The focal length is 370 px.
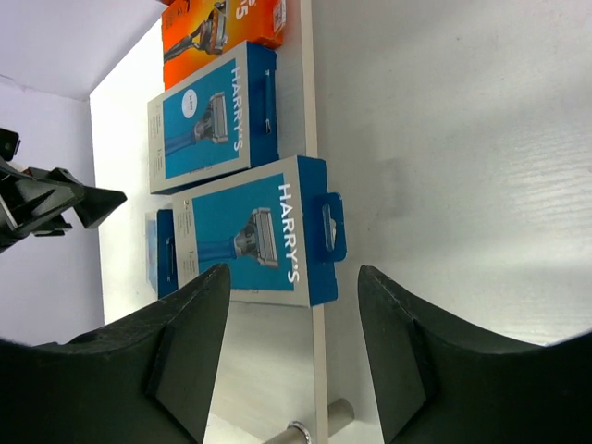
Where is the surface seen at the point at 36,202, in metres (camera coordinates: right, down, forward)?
(-0.299, -0.022, 0.418)

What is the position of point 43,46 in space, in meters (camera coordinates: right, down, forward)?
(-0.471, -0.327, 0.677)

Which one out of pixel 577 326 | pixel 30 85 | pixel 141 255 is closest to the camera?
pixel 577 326

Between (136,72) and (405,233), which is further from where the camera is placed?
(136,72)

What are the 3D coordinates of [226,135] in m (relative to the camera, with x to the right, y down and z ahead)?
(-0.060, -0.075, 0.321)

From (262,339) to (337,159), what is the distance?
0.615 feet

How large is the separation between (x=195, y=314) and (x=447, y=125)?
25.4cm

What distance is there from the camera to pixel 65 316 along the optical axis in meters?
0.81

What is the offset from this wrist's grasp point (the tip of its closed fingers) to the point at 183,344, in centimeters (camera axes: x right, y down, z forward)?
(-2.5, 1.3, -5.8)

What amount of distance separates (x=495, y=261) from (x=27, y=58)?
2.878 ft

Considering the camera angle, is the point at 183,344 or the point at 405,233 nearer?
the point at 183,344

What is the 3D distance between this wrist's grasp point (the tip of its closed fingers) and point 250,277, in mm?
157

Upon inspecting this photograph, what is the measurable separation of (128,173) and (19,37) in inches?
11.56

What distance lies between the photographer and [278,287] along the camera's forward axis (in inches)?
10.87

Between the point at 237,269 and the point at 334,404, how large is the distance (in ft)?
0.55

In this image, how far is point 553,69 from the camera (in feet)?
0.77

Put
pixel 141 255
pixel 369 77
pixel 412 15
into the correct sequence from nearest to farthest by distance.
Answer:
pixel 412 15, pixel 369 77, pixel 141 255

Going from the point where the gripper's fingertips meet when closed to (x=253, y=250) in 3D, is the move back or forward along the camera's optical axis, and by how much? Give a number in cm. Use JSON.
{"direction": "forward", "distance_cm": 14.8}

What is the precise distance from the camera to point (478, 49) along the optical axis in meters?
0.27

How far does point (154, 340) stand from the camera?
0.07m

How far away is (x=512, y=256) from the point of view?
0.25 meters

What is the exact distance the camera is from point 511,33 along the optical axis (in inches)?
9.93

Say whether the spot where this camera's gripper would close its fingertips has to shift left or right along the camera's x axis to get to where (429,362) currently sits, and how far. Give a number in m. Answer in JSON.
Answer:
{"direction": "right", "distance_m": 0.029}

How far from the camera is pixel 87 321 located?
0.84 metres

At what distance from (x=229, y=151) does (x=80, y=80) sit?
695 mm

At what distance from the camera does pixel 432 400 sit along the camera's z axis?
0.07 m

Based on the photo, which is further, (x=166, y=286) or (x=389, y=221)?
(x=166, y=286)
